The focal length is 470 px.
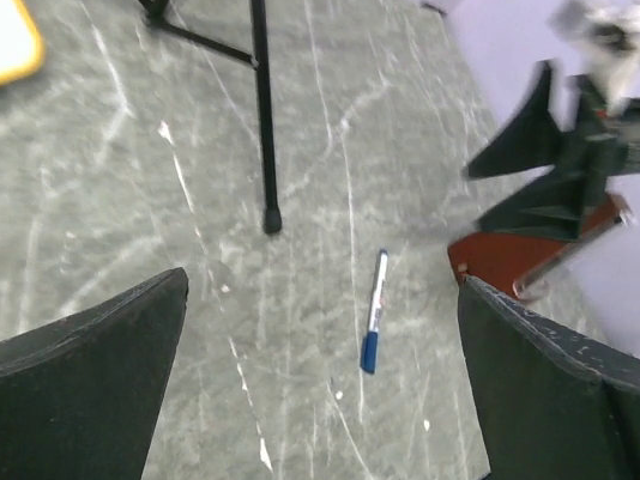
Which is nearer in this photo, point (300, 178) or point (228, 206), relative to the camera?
point (228, 206)

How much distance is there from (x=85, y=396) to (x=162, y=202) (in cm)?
34.5

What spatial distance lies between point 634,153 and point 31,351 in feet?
1.269

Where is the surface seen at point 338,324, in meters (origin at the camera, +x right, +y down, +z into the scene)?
(0.019, 0.083, 0.464)

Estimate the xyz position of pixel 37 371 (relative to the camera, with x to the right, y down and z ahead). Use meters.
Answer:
(-0.046, 0.021, 0.078)

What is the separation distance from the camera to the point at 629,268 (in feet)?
2.358

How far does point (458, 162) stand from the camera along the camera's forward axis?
69.9 cm

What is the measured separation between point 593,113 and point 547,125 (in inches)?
3.24

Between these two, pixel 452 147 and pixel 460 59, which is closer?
pixel 452 147

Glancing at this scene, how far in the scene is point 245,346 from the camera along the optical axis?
404 mm

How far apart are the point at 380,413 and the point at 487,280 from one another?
20.7 cm

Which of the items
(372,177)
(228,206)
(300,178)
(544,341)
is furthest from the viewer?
(372,177)

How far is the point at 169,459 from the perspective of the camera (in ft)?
1.120

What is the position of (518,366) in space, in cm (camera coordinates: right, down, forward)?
(4.1, 2.7, 9.7)

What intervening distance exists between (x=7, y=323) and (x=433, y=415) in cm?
38.3

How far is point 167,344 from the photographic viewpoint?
0.435 feet

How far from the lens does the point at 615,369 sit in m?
0.075

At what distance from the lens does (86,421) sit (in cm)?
9.3

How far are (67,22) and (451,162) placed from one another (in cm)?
50.7

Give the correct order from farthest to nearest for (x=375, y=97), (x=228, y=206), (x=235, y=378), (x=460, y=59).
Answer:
(x=460, y=59) → (x=375, y=97) → (x=228, y=206) → (x=235, y=378)

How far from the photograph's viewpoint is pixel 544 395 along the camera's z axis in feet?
0.276

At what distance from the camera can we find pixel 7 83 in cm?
38.8

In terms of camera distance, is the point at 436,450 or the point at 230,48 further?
the point at 436,450
